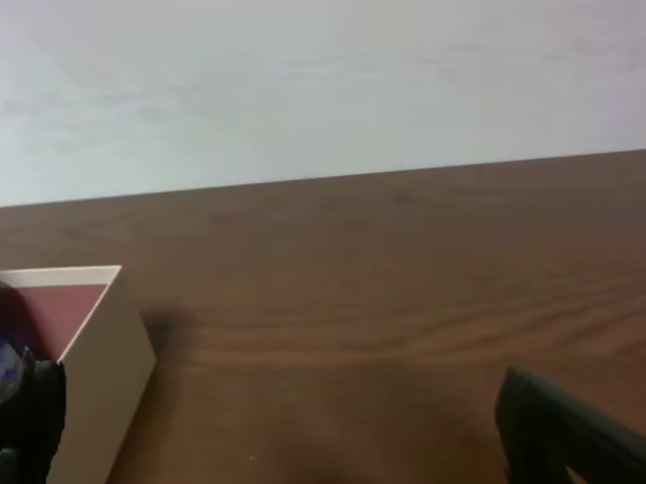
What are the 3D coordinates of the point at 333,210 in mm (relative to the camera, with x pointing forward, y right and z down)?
(531, 11, -38)

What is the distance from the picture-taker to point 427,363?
0.320 m

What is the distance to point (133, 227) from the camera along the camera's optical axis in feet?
1.743

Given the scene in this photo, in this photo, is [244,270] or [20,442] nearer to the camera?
[20,442]

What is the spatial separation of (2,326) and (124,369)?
0.093 m

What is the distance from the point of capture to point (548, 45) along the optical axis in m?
0.534

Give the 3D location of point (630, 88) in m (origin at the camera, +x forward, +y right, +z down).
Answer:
(0.565, 0.372, -0.188)

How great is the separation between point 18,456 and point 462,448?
247mm

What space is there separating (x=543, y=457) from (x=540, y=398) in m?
0.012

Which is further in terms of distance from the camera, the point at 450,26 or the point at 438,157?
the point at 438,157

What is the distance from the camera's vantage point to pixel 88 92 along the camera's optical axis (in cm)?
54.0

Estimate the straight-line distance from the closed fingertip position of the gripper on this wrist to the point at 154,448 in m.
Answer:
0.225

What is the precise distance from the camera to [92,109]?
21.76 inches

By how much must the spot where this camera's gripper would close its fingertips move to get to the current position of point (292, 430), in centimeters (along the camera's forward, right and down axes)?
(18.4, -1.0, 8.6)

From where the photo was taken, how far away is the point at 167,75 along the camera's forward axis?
1.753 feet

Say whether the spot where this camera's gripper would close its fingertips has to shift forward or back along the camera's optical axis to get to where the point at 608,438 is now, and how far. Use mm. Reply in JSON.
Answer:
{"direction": "back", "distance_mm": 26}

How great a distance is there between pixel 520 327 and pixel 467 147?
0.319 meters

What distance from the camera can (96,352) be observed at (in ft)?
0.804

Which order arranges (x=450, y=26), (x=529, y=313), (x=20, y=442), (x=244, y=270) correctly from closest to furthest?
(x=20, y=442) < (x=529, y=313) < (x=244, y=270) < (x=450, y=26)

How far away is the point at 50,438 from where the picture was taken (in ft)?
0.280

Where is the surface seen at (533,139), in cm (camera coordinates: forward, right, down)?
(59.5, 27.2, -13.4)

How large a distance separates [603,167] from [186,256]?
0.518 m

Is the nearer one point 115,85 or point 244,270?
point 244,270

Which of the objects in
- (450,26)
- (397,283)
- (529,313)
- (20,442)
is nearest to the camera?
(20,442)

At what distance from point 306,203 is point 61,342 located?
322 millimetres

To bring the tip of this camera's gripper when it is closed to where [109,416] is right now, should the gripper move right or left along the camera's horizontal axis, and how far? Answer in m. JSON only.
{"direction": "left", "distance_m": 0.121}

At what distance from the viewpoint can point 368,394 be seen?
29.9cm
